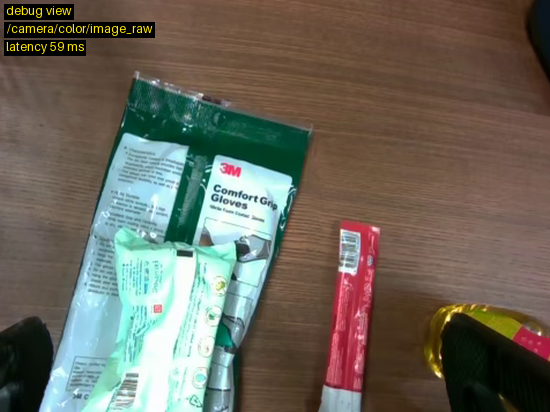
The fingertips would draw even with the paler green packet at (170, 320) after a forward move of 10.9 centimeters.
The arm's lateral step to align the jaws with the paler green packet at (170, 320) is 4.8 centimeters to the left.
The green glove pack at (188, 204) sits 18.2 centimeters from the gripper's fingertips.
